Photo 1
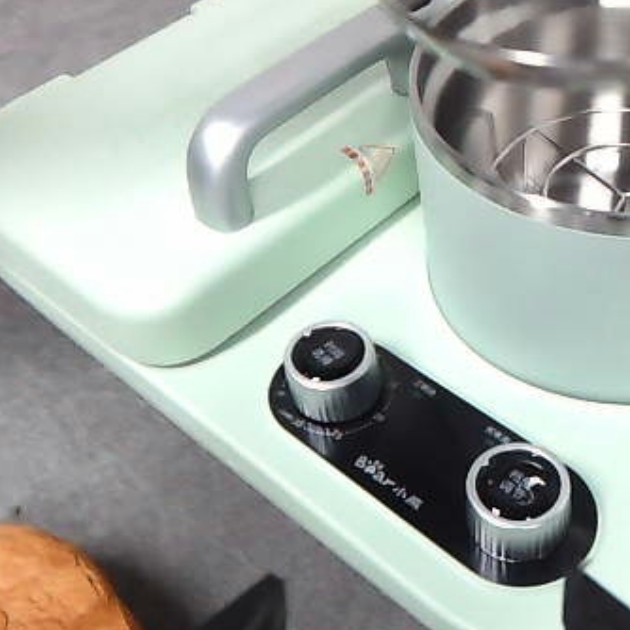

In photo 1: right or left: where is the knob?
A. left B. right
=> B
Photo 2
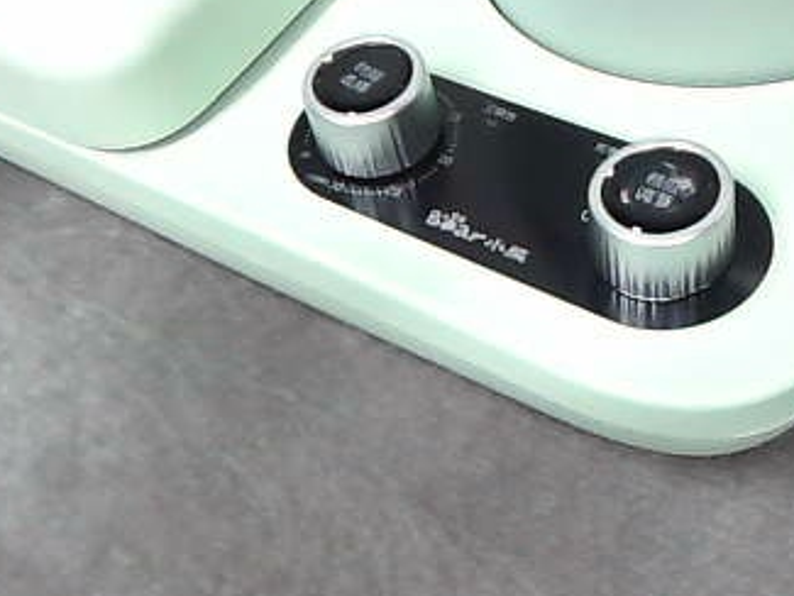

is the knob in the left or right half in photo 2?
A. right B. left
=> A
